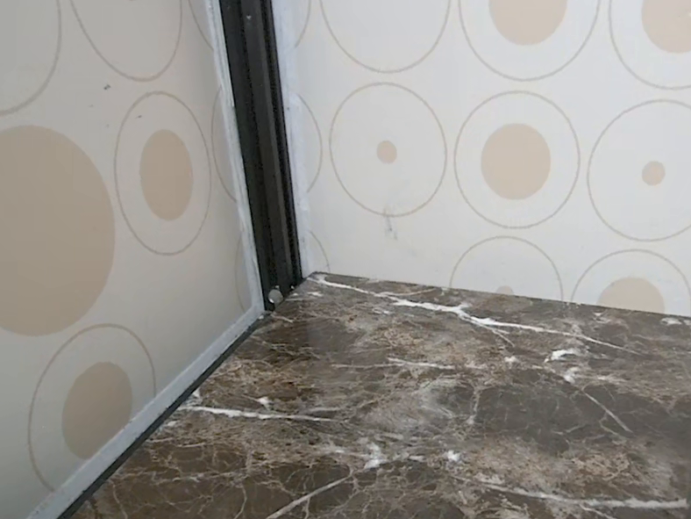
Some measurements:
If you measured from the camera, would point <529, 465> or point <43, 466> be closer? point <529, 465>
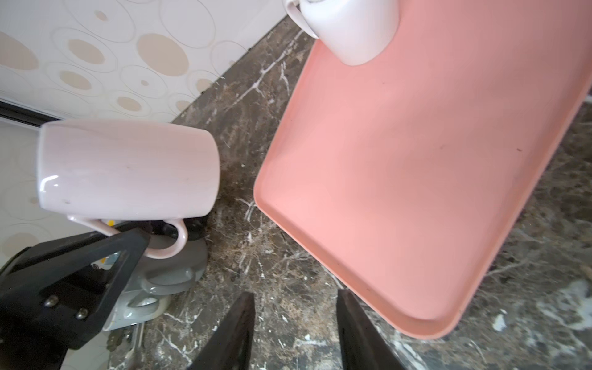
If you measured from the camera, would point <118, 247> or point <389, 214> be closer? point <118, 247>
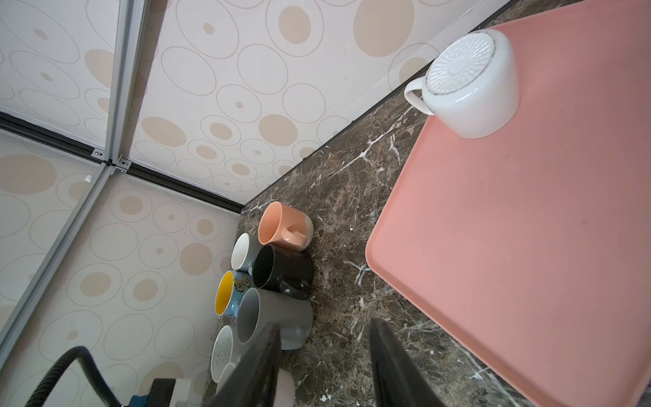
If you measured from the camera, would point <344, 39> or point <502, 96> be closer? point <502, 96>
